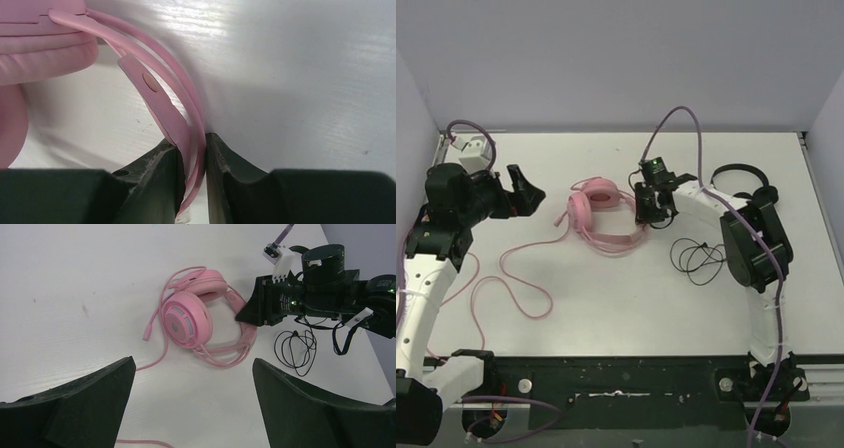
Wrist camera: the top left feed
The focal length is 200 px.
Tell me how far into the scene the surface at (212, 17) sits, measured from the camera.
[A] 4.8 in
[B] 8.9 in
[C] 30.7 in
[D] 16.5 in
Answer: A
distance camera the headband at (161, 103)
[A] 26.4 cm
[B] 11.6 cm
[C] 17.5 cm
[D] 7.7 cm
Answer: B
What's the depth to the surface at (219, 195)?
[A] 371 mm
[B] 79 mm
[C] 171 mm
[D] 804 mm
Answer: B
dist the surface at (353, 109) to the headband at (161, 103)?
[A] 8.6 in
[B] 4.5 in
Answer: B
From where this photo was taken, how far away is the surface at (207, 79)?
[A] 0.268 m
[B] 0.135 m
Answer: B
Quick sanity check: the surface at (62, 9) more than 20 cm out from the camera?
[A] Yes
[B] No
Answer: B
